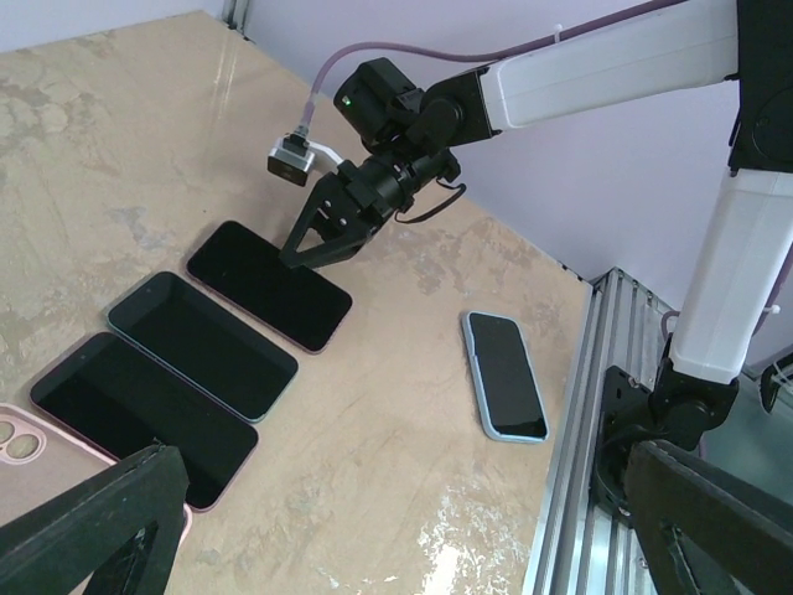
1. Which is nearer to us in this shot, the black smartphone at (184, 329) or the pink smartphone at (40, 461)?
pink smartphone
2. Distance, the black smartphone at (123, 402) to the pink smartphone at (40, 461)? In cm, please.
5.7
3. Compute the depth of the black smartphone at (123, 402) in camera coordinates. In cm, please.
34.0
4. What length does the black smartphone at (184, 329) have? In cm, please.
14.6
